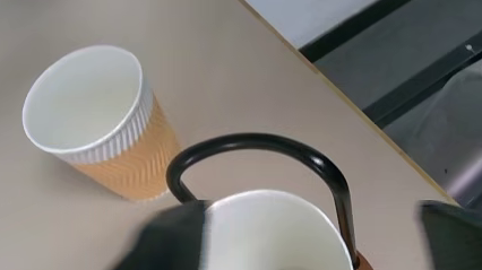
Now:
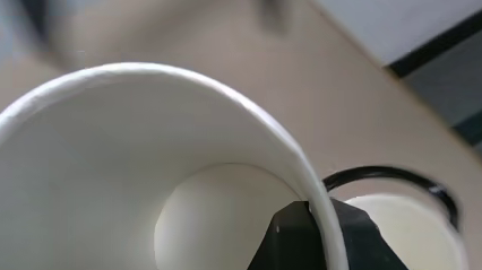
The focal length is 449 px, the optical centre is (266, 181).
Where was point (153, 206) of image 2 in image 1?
out of view
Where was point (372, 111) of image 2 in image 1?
[259, 79]
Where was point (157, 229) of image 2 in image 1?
out of view
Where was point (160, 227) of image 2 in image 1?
out of view
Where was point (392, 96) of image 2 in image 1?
[280, 62]
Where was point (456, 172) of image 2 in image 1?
[349, 142]
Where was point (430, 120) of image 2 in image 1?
[321, 87]
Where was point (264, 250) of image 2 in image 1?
on the gripper
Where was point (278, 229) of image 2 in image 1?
on the gripper
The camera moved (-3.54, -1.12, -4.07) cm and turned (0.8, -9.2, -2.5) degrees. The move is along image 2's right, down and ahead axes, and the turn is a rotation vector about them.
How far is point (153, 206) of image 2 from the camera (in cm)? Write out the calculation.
Match in image 1: out of view, so can't triangulate
Depth ~ 13.0 cm
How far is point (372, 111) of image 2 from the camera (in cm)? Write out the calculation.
Match in image 1: (259, 79)
Lens distortion: small
Corrected for the turn = (259, 79) rotated by (-0.8, 9.2, 2.5) degrees = (336, 86)
Shift in x = 336 - 372 = -36 px
Pixels from centre = 336 - 266 = 70 px
Depth = (focal length * move right - pixels from centre * move ahead) / shift = (449 * (-3.54) - 70 * (-4.07)) / (-36) = (-1589.46 - (-284.9)) / (-36) = -1304.56 / (-36) = 36.2 cm
